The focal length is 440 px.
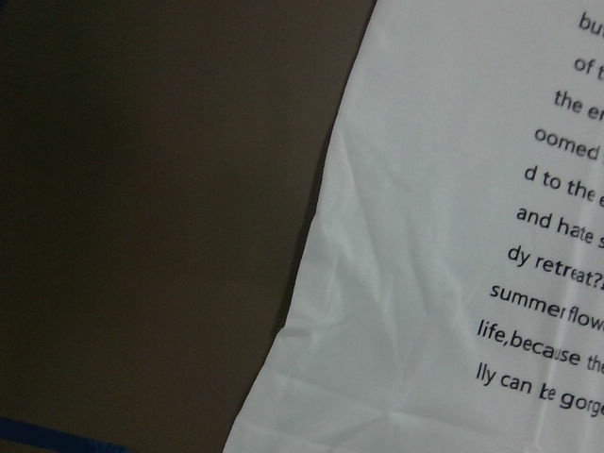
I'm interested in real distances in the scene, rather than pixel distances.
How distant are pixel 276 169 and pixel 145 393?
12.7 cm

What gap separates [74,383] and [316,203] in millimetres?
145

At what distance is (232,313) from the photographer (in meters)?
0.218

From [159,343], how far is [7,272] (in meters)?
0.077

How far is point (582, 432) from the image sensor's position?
9.53 inches

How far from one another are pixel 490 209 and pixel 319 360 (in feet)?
0.396

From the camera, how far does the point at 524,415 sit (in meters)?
0.237

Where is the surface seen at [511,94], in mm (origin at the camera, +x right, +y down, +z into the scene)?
(111, -72, 234)

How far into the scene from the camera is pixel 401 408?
0.756 ft

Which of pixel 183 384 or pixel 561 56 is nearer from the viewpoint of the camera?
pixel 183 384

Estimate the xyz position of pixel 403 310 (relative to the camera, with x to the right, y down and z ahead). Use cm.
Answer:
(5.3, 4.2, 22.9)

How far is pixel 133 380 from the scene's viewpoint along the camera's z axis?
212 mm

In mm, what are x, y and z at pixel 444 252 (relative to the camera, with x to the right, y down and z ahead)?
(75, 12, 231)

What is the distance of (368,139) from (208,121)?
8.1 cm

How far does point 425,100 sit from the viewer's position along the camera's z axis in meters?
0.228

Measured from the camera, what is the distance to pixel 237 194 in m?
0.217

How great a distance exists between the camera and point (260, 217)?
0.219 m

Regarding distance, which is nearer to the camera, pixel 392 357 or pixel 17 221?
pixel 17 221

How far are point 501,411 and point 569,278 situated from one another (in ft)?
0.267

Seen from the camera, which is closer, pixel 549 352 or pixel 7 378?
pixel 7 378

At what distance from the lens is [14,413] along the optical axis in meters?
0.205
